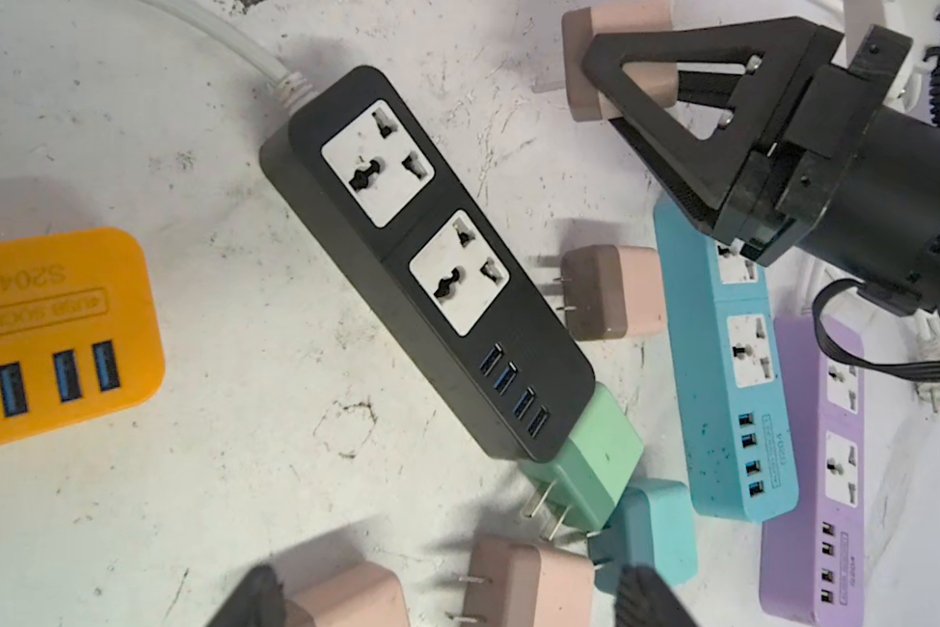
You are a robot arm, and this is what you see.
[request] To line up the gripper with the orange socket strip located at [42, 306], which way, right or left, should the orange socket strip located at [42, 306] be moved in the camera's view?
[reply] Right.
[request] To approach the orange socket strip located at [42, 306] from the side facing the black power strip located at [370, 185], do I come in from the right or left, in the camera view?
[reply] Right.
